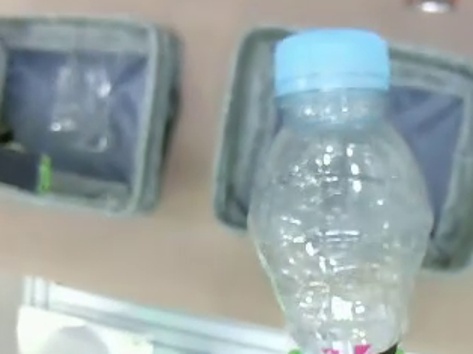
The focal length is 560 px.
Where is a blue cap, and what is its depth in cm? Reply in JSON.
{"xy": [335, 62], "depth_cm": 13.3}
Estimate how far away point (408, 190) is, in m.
0.134
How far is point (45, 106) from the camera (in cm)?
65.1
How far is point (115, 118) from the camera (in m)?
0.643
